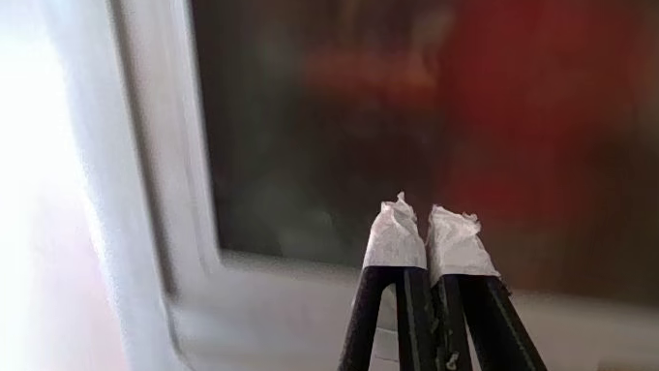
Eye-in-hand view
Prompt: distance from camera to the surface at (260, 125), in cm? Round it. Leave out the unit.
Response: 32

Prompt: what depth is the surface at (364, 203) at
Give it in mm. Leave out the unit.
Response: 331

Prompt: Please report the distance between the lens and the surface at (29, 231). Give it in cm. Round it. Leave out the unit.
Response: 67

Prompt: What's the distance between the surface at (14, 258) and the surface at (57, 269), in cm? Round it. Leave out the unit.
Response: 5

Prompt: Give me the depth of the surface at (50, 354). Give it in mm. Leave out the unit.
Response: 764

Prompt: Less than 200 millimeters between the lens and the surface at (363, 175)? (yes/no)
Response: No

